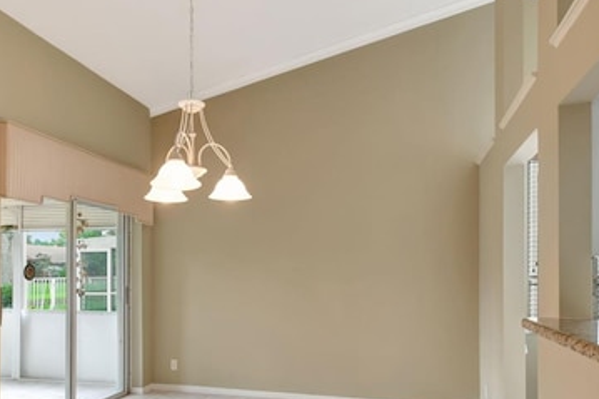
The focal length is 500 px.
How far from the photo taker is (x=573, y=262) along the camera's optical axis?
7.59 ft

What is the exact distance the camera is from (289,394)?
5227mm

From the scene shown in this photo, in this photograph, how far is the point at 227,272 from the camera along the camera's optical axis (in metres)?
5.54

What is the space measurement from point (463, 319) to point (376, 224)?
4.17 feet

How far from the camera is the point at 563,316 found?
2.29 m

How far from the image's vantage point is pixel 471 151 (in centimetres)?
509

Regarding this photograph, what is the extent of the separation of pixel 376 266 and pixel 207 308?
1.95m

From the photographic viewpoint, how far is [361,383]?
5073mm

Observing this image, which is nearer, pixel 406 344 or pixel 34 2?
pixel 34 2

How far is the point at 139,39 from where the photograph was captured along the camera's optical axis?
4473mm

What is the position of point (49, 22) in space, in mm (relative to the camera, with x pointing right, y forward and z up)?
(-2002, 4022, 1391)

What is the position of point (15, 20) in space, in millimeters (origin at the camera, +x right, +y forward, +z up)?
(-2227, 3934, 1380)

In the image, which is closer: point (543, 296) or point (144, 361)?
point (543, 296)

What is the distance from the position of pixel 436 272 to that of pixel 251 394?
239cm

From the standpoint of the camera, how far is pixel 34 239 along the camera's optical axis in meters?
4.87

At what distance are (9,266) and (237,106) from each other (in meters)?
3.09

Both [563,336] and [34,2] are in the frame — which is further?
[34,2]

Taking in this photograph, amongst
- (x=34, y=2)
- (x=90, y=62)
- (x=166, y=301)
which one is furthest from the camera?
(x=166, y=301)

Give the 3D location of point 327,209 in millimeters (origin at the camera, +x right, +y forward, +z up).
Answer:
(288, 5357, -126)

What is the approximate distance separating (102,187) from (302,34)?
2.44 metres

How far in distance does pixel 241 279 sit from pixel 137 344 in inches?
55.5

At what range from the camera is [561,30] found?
94.4 inches

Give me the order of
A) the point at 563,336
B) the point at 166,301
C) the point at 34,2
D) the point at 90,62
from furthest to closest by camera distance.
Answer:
the point at 166,301, the point at 90,62, the point at 34,2, the point at 563,336
